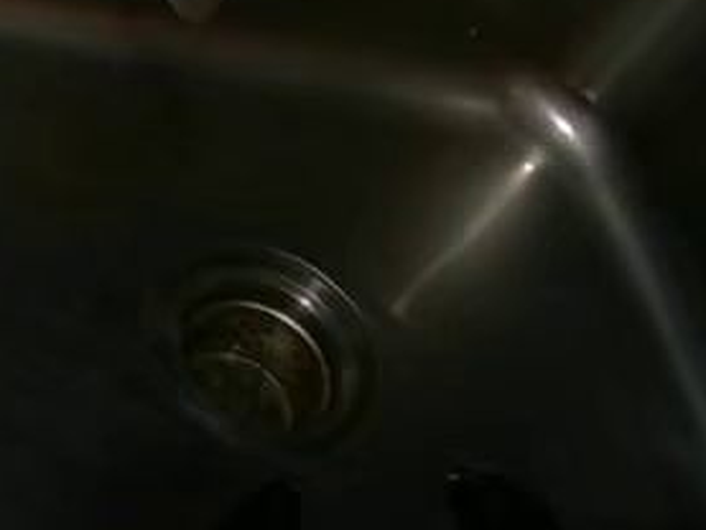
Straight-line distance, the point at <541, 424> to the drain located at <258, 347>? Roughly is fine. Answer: 14cm
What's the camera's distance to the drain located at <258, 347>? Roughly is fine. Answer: 43cm
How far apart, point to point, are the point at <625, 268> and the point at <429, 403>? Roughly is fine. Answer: 14cm
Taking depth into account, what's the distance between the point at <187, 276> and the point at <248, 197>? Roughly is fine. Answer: 5cm
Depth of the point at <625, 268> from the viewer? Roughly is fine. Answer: 52cm
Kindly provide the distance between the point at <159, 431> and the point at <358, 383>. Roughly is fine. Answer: 9cm
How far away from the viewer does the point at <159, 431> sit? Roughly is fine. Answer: 38cm
